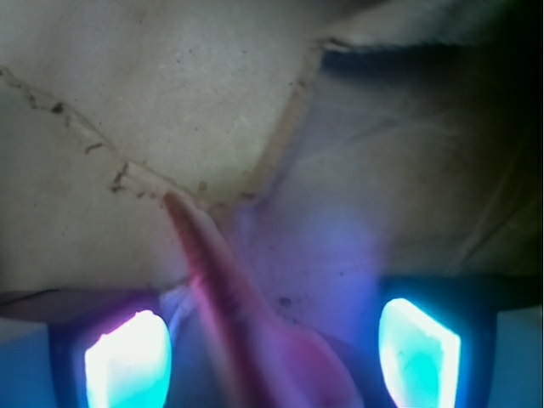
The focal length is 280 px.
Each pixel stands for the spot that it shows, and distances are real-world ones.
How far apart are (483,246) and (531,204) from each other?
0.01m

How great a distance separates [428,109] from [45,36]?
0.08 metres

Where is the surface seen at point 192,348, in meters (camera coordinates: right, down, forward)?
(-0.016, 0.034, 0.066)

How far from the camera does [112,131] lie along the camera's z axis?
5.6cm

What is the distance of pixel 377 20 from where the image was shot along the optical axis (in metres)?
0.06

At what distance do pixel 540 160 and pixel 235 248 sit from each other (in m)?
0.07

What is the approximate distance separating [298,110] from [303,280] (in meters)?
0.04

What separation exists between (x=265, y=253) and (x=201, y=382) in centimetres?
3.7

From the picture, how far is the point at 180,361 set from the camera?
66mm

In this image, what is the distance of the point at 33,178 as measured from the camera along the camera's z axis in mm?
55

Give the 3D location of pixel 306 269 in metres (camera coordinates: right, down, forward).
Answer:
(0.011, 0.013, 0.062)

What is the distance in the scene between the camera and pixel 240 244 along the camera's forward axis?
61 mm

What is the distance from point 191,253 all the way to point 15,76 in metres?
0.05

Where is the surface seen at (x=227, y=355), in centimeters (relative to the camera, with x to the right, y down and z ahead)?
(-0.7, 3.5, 6.6)

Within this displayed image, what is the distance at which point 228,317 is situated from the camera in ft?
0.21

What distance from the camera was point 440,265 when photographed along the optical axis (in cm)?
6.1

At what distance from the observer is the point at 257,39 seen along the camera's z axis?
0.06m

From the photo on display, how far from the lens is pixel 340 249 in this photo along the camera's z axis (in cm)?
6.1
